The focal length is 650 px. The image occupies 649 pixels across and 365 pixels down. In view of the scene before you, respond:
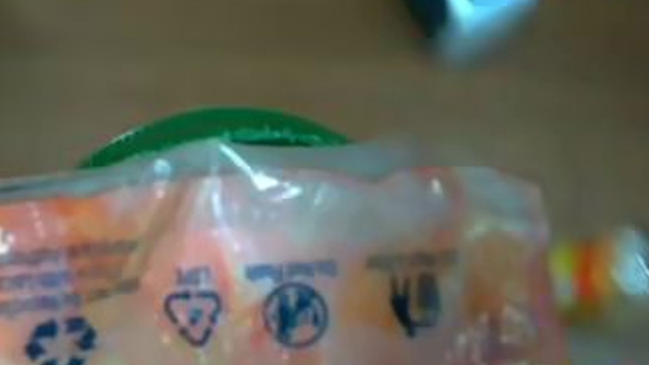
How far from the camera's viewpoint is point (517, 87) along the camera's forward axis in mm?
596

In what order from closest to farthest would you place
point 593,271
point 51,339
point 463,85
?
1. point 51,339
2. point 593,271
3. point 463,85

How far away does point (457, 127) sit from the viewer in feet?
1.86

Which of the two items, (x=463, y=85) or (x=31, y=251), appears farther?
(x=463, y=85)

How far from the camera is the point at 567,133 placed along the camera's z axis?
23.67 inches

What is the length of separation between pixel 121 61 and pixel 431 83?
262 mm

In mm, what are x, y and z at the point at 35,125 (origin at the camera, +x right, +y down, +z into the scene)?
(-211, -41, 452)

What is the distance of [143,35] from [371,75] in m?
0.19

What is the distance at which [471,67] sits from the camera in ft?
1.92

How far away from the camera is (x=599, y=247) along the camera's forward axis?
0.47 m

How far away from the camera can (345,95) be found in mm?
539

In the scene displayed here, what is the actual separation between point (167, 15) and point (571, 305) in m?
0.37

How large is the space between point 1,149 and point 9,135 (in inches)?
0.46

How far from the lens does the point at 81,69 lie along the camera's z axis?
0.47 m

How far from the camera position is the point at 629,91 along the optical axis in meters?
0.64

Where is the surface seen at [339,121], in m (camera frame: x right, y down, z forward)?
(0.011, -0.050, 0.531)
